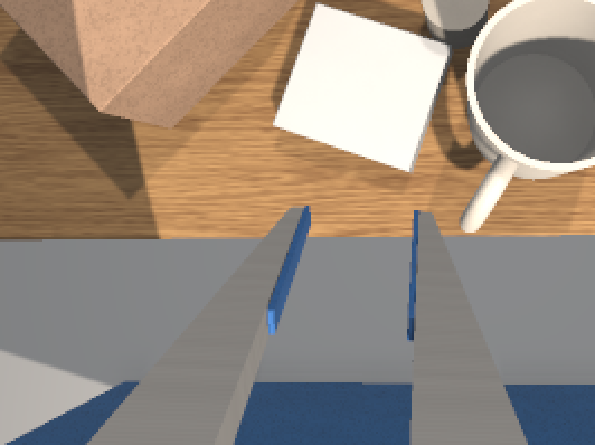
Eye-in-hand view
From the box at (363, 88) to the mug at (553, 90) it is 0.106 meters.
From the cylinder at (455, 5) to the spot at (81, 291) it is 1.299 meters.
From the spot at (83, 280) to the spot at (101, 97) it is 1.217 meters.
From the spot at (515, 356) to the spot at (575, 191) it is 0.996 meters.
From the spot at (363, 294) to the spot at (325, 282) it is 0.080 meters.
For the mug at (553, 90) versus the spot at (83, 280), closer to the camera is the mug at (553, 90).
